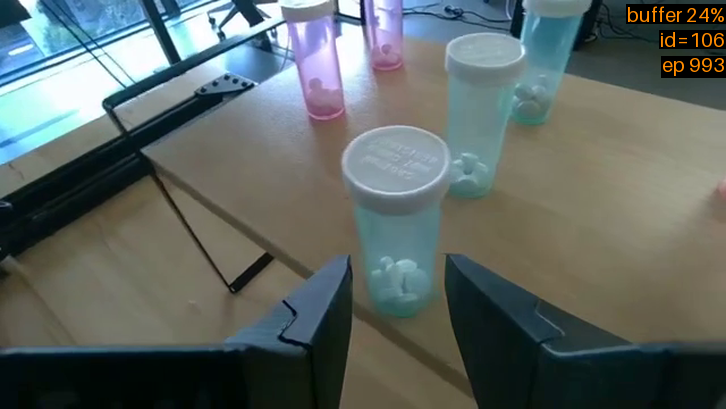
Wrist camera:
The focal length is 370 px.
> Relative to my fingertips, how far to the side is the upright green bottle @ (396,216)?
Around 0.004m left.
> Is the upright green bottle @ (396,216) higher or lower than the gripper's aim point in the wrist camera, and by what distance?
0.021m up in the tool frame.
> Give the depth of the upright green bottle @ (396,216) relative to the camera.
0.092m, roughly.
